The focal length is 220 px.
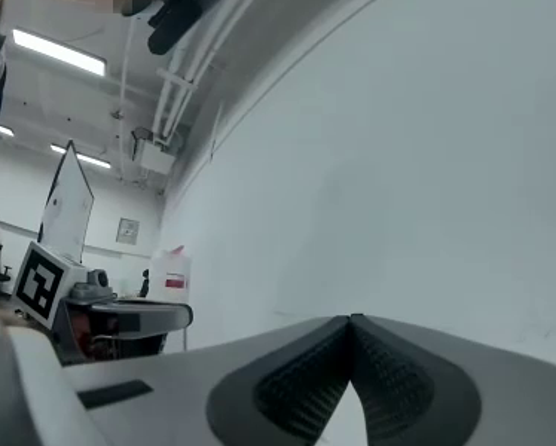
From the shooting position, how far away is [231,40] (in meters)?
2.173

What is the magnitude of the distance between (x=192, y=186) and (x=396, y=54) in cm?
227.8

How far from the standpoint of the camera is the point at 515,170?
20.6 centimetres

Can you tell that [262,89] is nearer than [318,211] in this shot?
No

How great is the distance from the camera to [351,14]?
0.680 m

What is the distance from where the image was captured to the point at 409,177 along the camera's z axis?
1.222 feet

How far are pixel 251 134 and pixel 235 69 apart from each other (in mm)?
1645

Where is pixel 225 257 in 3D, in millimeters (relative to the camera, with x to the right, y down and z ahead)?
(-258, 169, 1130)

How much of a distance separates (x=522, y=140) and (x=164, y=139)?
11.461 ft

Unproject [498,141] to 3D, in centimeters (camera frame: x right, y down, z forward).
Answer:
(34.1, -13.0, 23.0)

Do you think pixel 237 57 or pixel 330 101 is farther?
pixel 237 57

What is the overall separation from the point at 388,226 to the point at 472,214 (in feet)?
0.524

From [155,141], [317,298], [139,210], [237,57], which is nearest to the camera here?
[317,298]

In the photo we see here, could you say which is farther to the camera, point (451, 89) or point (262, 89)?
point (262, 89)

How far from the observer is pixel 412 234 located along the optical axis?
0.349 meters

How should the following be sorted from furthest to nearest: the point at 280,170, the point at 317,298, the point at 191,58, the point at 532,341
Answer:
the point at 191,58 > the point at 280,170 > the point at 317,298 > the point at 532,341

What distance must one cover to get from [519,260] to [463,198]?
0.438 feet

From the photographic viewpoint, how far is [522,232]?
0.192m

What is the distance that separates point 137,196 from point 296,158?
5639mm

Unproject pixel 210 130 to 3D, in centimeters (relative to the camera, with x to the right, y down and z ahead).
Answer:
(-73.9, -94.7, 231.2)

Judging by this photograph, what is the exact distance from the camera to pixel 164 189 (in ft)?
18.033

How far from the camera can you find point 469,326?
0.238m

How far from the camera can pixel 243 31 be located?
206.2 cm
